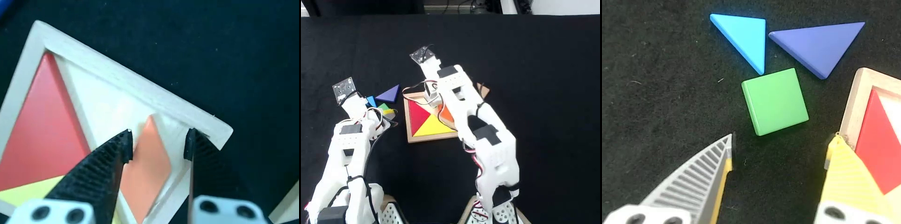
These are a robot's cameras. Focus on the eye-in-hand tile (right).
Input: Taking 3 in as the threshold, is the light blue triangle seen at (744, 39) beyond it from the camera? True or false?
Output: true
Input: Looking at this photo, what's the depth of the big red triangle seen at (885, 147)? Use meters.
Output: about 0.156 m
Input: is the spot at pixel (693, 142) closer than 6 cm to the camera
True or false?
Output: false
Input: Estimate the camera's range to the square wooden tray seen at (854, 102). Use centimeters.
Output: about 15.2 cm
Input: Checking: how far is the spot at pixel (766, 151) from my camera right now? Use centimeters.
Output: about 14.8 cm
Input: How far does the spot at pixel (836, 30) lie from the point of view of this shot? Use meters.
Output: about 0.146 m
